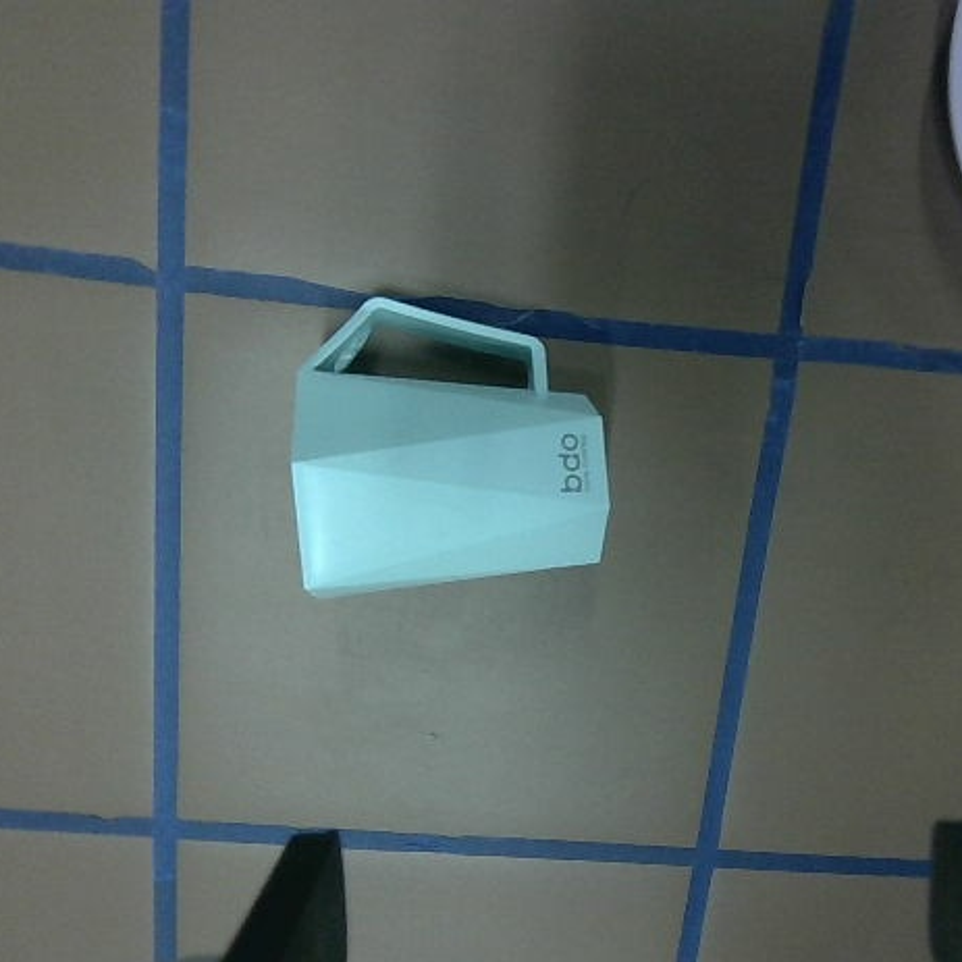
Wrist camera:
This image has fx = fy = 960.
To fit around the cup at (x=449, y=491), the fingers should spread 0.106 m.
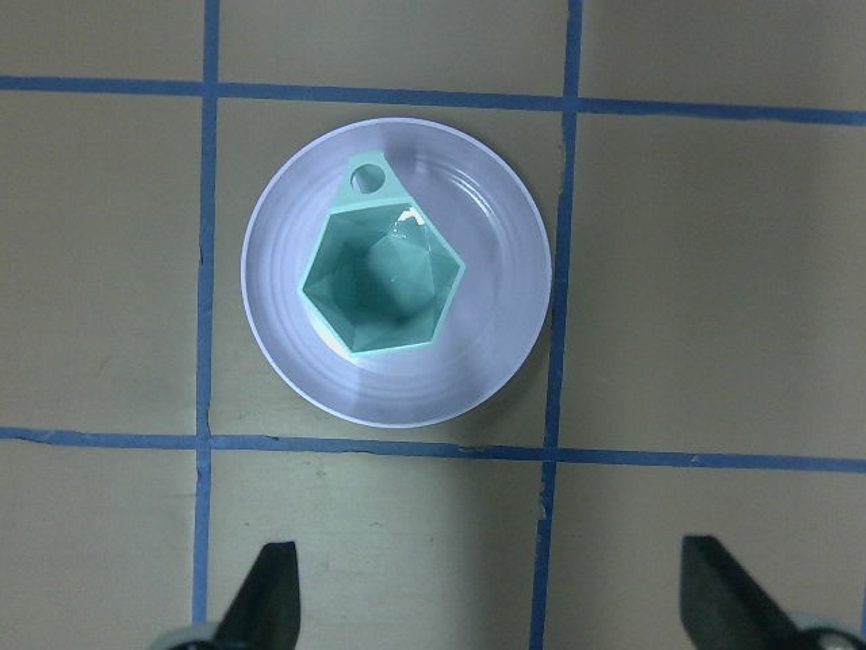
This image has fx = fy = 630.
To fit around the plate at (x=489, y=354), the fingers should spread 0.202 m.
